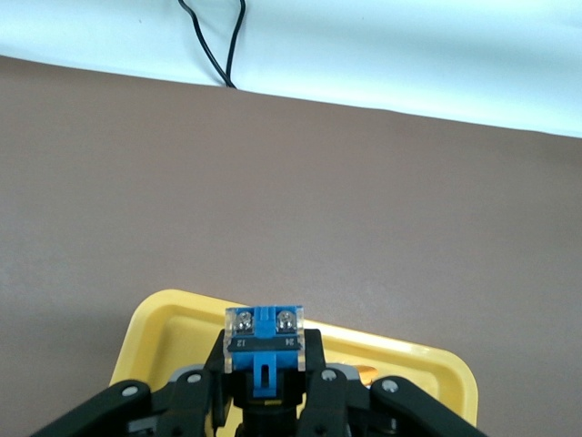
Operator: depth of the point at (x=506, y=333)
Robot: about 368 mm
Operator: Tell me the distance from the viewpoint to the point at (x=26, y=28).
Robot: about 431 mm
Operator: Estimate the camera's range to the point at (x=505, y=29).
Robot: about 461 mm
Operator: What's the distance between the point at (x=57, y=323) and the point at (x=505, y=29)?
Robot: about 634 mm
